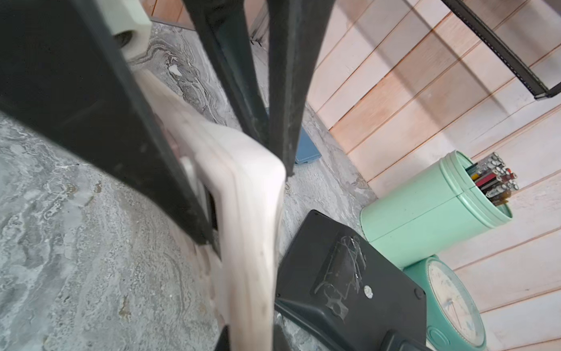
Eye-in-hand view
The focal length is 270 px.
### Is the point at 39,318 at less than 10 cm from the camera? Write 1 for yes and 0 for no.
0

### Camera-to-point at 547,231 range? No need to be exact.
about 47 cm

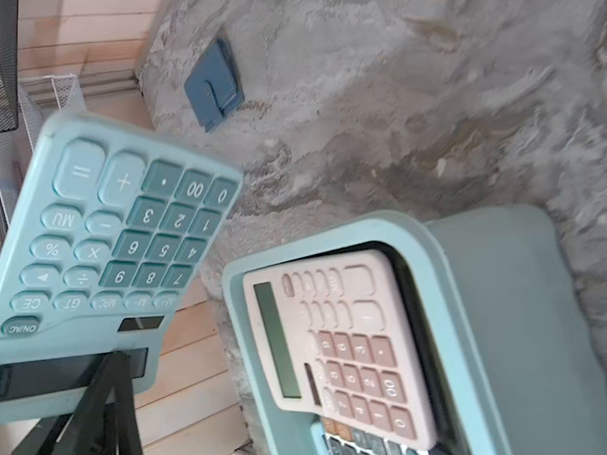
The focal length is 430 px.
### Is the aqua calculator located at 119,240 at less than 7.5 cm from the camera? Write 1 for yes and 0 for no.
0

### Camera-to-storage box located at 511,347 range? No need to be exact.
about 28 cm

